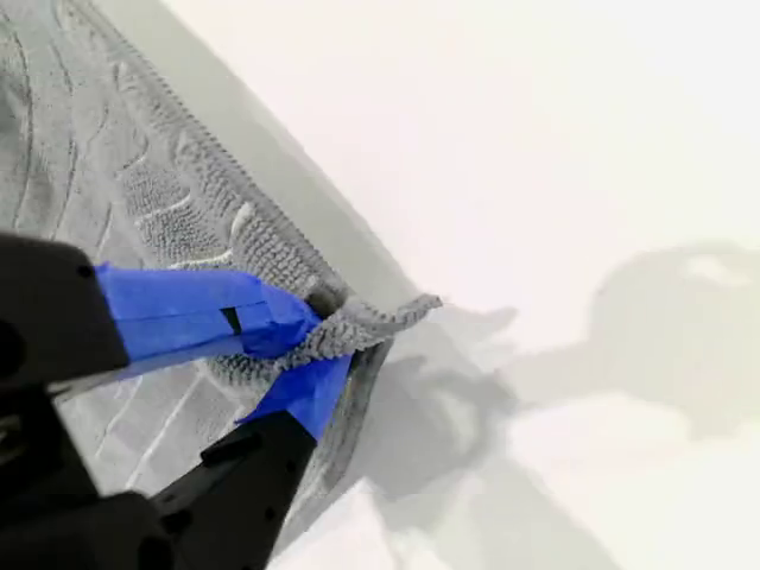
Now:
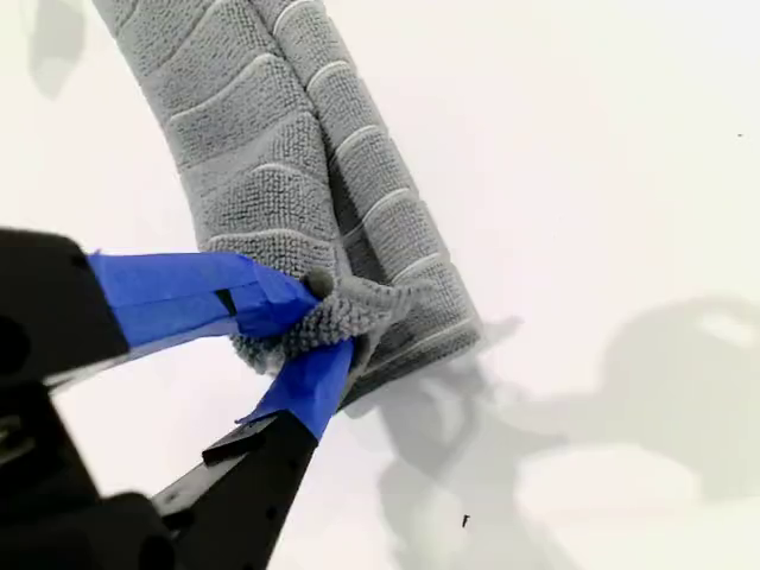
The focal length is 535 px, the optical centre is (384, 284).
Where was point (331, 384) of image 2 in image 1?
on the gripper
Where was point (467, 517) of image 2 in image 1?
out of view
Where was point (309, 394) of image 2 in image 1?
on the gripper
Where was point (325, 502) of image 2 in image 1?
out of view
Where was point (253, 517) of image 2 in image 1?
on the gripper
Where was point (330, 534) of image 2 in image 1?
out of view
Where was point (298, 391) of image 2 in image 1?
on the gripper
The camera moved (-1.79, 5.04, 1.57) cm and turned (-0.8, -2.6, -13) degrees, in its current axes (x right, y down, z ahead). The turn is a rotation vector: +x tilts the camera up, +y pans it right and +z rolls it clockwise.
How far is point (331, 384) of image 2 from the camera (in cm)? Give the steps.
Same point in image 1: it moves with the camera, so can't triangulate
Estimated depth: about 12.4 cm
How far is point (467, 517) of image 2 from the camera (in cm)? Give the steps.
Same point in image 1: out of view, so can't triangulate
Estimated depth: about 17.9 cm
